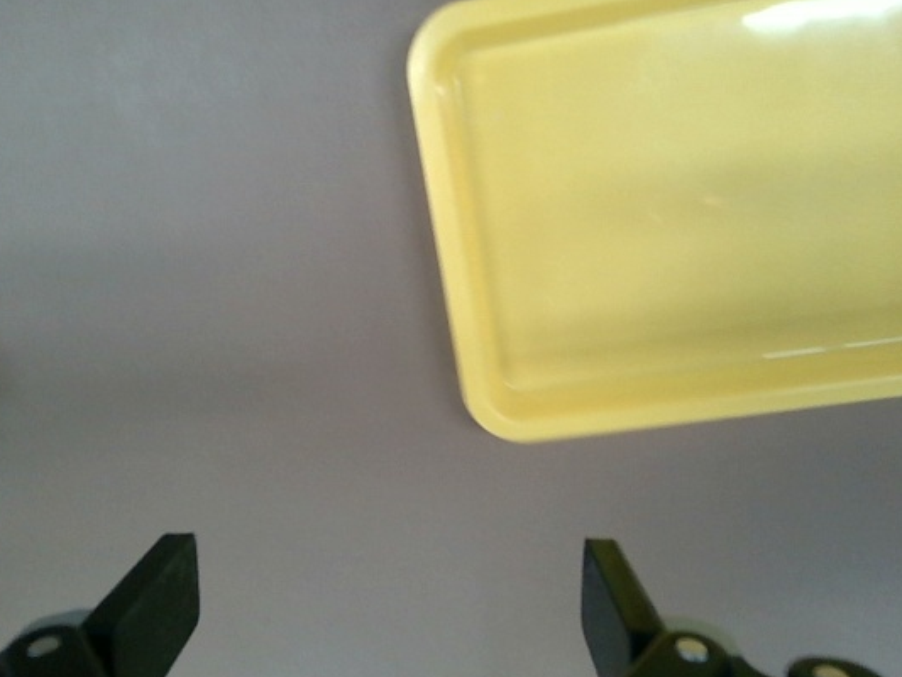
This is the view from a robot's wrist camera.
| sideways move to the yellow tray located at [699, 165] | 16.9 cm to the right. |
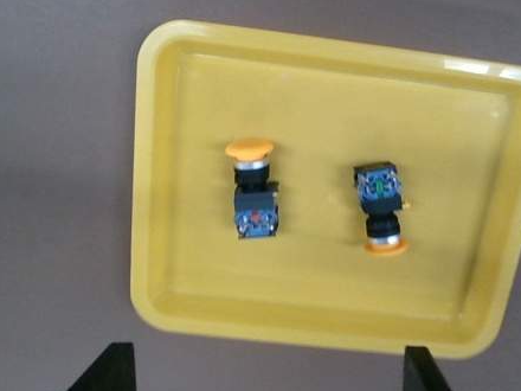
| sideways move to the yellow tray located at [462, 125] | 15.0 cm to the right. |
